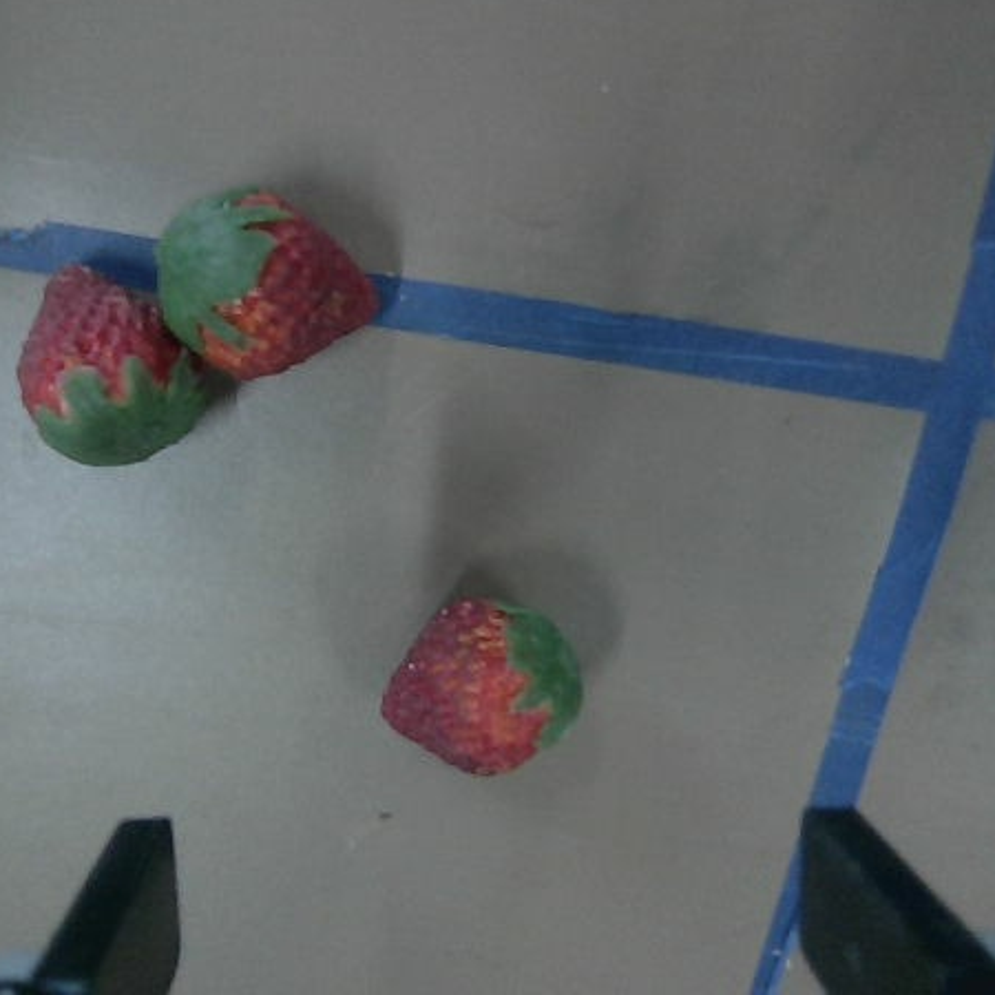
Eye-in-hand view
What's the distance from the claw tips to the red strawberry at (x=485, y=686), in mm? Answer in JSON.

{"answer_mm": 28}

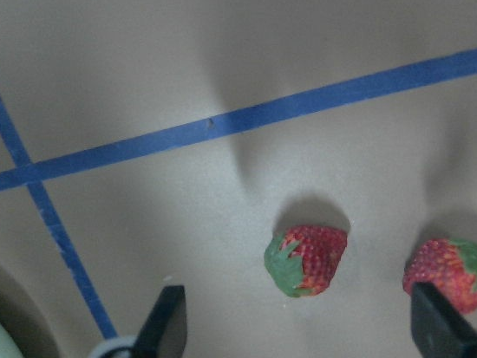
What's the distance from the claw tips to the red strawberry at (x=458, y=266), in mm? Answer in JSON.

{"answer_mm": 66}

